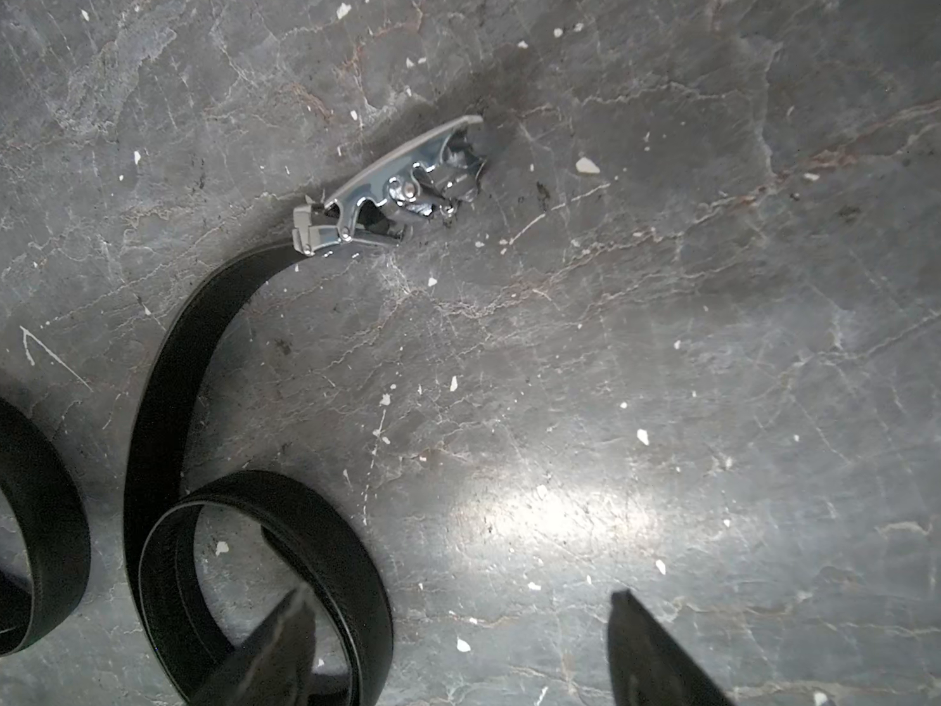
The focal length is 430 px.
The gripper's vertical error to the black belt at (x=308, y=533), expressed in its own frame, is 8.0 centimetres down.
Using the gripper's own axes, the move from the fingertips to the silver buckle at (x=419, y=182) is 2.3 centimetres left, 7.3 centimetres up and 12.0 centimetres forward.
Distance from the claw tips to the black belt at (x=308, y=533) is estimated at 15.1 centimetres.
